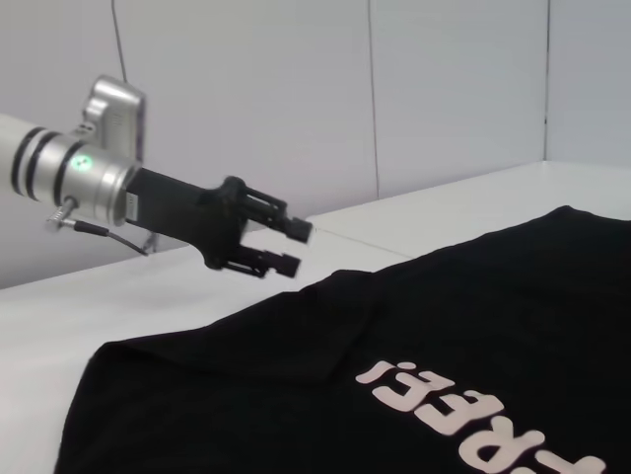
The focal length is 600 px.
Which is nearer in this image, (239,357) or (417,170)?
(239,357)

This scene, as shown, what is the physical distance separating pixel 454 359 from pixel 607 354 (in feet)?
0.364

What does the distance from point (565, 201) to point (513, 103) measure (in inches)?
12.65

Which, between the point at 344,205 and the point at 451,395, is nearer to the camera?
the point at 451,395

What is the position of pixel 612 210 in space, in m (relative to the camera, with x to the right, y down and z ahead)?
(0.402, -0.039, 0.833)

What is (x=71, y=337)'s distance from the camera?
568 millimetres

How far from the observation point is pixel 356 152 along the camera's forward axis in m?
1.011

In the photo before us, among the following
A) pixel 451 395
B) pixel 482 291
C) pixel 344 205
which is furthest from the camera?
pixel 344 205

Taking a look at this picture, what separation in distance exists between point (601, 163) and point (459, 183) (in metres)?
0.268

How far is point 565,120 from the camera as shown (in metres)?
1.163

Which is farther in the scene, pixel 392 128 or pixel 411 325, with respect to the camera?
pixel 392 128

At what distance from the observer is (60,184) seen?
1.554 ft

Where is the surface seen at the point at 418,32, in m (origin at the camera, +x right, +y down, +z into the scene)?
(0.164, -0.348, 1.015)

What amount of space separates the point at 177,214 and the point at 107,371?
0.136 m

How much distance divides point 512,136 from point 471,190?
0.204 meters

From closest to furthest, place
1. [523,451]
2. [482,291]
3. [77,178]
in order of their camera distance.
[523,451] → [77,178] → [482,291]

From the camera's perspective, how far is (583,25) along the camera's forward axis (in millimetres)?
1081

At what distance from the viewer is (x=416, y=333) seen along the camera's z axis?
0.505m

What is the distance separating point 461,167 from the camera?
1.132 m

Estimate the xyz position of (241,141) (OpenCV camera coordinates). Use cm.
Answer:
(-12.2, -14.7, 90.6)

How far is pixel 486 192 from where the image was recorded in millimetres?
1018

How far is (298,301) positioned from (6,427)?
0.855 ft

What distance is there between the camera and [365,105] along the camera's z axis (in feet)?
3.273
